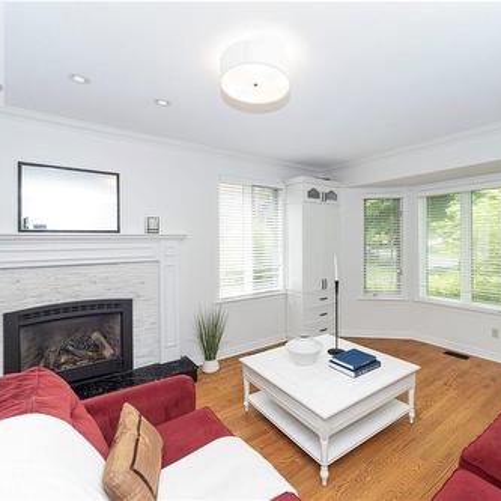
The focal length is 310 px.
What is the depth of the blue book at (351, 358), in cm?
223.7
